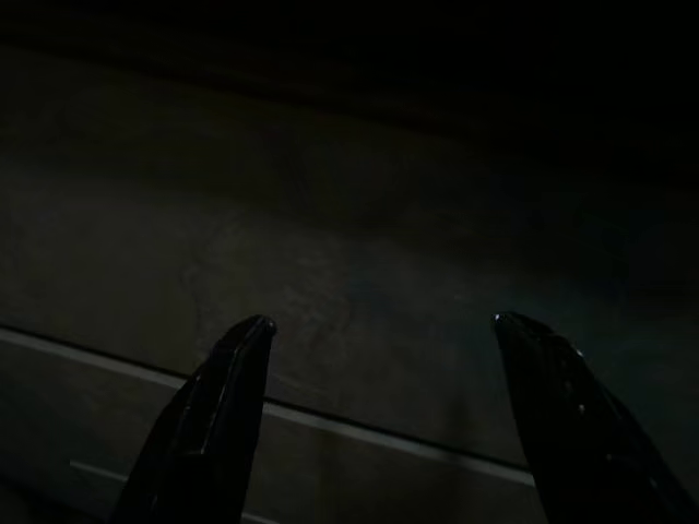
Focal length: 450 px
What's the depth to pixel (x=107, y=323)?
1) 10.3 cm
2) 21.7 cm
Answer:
2) 21.7 cm
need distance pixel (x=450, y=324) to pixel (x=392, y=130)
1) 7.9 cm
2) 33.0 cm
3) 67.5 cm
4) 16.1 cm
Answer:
1) 7.9 cm
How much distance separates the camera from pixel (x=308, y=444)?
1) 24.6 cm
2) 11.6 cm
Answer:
1) 24.6 cm
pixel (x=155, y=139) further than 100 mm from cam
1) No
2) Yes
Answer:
2) Yes
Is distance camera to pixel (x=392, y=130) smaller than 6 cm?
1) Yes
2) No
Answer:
2) No
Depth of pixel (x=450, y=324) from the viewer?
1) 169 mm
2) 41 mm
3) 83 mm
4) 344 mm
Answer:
1) 169 mm
